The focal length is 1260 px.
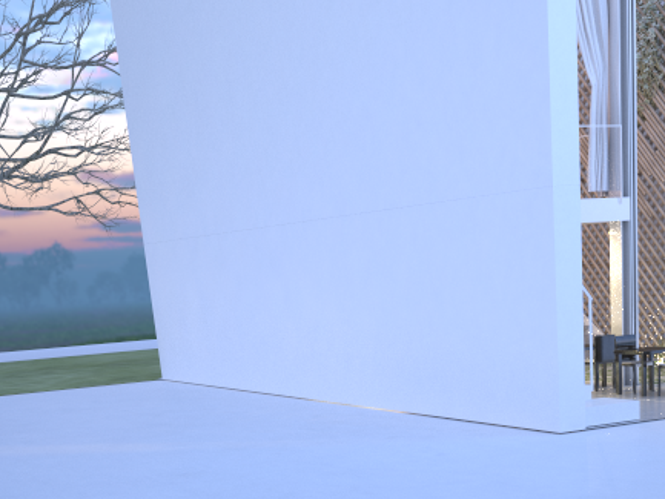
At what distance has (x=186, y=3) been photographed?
12.8 metres

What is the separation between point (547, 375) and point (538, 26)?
73.1 inches

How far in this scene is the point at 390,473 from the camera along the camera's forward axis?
6.72 meters

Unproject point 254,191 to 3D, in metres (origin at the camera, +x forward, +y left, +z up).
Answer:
(11.79, 0.65, 0.43)

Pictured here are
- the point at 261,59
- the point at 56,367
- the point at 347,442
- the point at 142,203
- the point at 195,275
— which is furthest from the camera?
the point at 56,367

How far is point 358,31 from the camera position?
986 cm

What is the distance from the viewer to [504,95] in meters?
8.22

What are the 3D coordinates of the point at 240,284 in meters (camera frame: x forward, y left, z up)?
(12.28, 0.83, -0.33)

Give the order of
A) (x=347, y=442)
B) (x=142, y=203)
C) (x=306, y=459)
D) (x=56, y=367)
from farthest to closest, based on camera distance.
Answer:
(x=56, y=367)
(x=142, y=203)
(x=347, y=442)
(x=306, y=459)

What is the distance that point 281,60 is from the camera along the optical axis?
11048 millimetres

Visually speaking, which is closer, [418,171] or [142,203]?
[418,171]

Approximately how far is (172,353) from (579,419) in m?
7.15

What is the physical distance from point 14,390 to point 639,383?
721 centimetres

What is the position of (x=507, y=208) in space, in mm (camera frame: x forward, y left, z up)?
(8226, -1057, 237)

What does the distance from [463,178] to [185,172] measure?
5.09 meters

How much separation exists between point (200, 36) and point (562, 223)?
5535mm

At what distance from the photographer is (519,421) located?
8175 millimetres

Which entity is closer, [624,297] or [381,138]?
[381,138]

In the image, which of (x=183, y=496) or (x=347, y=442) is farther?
(x=347, y=442)

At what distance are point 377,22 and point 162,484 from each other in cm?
393

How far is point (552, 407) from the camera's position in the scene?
7.84m

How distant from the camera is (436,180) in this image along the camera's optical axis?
898cm

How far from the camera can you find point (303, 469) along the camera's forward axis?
712 centimetres
